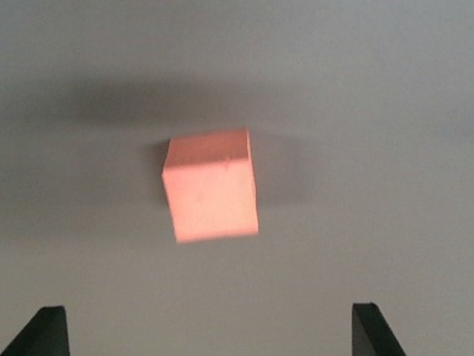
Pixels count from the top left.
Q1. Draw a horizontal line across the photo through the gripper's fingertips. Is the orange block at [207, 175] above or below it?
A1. Above

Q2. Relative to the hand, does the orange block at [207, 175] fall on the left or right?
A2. Left

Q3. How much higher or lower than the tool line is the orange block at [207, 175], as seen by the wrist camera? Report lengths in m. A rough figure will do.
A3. Up: 0.01 metres

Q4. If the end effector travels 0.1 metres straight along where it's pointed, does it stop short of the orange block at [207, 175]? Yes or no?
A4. Yes

